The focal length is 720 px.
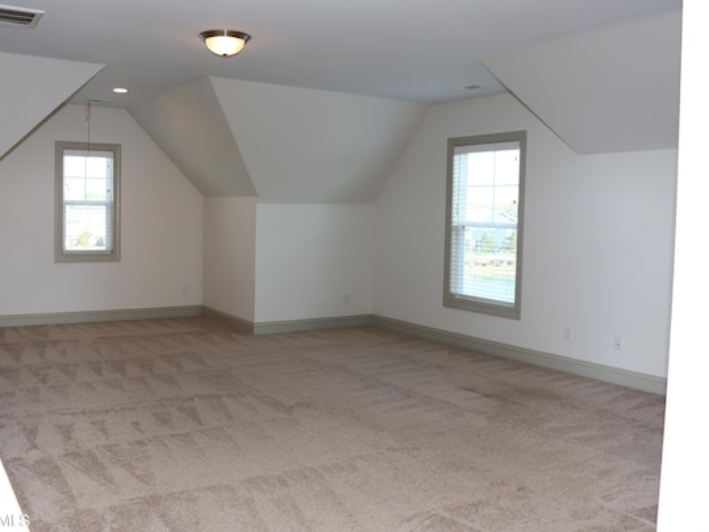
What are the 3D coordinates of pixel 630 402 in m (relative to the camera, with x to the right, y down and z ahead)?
(1.97, 0.97, 5.18)

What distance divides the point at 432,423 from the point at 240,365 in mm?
2095

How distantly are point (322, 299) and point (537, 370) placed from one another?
8.83ft

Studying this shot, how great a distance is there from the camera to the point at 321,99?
6598mm

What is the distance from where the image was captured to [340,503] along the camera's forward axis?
3.28m

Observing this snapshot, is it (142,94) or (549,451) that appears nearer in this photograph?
(549,451)

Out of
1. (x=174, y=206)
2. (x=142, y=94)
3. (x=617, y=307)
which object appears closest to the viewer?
(x=617, y=307)

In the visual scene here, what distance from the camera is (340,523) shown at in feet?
10.1

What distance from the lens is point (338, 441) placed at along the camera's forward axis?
4.15 metres

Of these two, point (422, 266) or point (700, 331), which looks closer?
point (700, 331)

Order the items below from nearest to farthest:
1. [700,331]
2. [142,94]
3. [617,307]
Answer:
[700,331]
[617,307]
[142,94]

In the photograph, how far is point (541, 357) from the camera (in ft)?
20.6

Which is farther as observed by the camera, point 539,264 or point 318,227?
point 318,227

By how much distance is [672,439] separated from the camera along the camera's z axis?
206 centimetres

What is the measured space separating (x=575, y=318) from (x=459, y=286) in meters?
1.36

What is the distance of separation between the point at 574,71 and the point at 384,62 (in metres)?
1.34

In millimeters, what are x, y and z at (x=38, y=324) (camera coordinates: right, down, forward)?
(-3417, 634, 7686)

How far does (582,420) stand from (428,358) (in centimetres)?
196

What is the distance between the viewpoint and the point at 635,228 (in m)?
5.52

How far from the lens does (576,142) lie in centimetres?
573

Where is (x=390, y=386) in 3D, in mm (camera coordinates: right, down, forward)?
(270, 919, 5504)

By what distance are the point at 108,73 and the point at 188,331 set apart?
9.43 feet

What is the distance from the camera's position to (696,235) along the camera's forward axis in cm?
200
